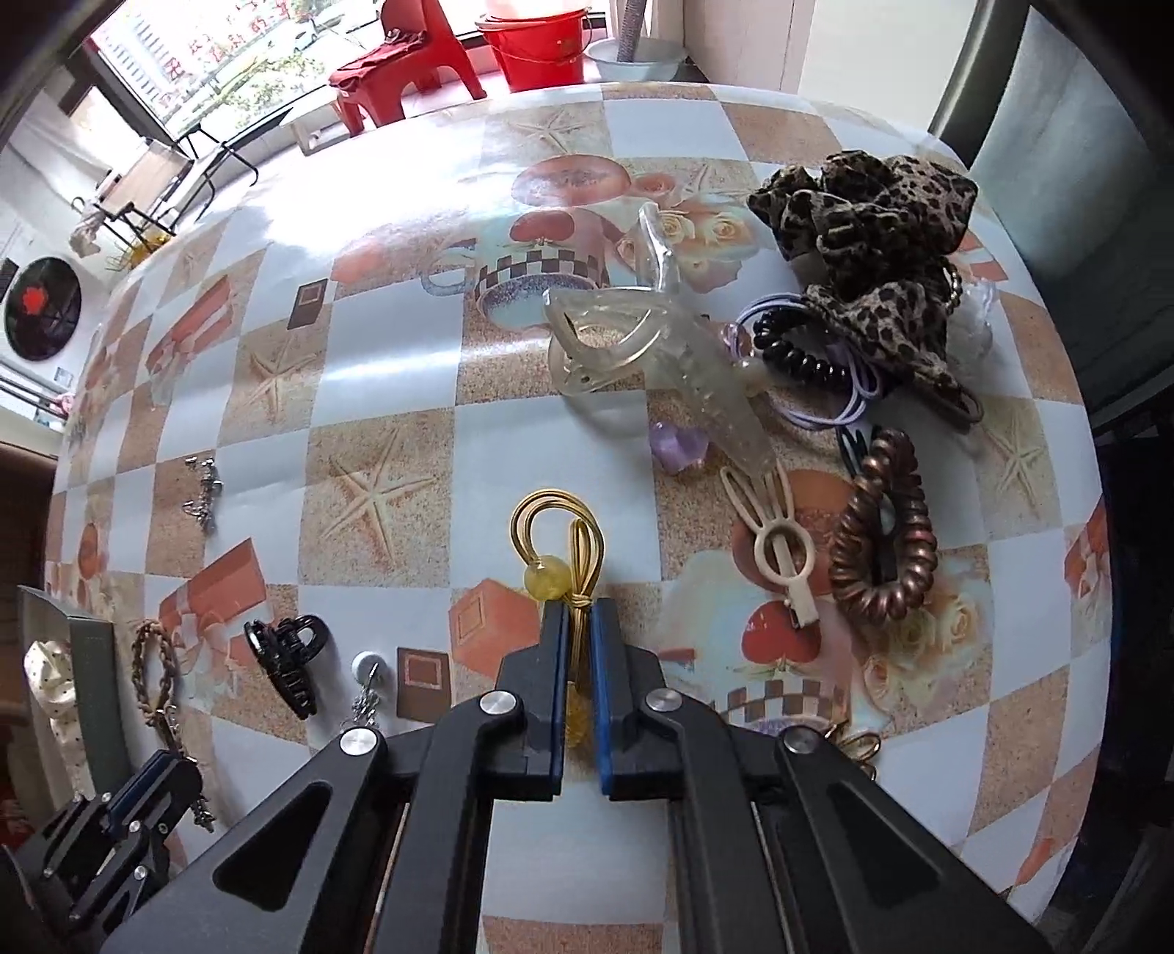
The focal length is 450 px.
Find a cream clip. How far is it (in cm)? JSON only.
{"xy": [782, 544], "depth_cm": 12.7}
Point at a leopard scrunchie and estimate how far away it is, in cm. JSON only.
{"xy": [874, 243], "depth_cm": 10.8}
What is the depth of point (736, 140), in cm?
16.5
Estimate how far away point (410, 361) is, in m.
0.160
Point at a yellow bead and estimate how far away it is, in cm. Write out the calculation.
Position in the image: (547, 577)
Edge pixels: (524, 581), (571, 575)
Span in the image = √((571 − 524)² + (581 − 575)²) = 47 px
True span ≈ 1.4 cm
Depth = focal length × true span / span in the image = 450 × 1.4 / 47 = 13.4 cm
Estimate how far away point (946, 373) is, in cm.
9.2
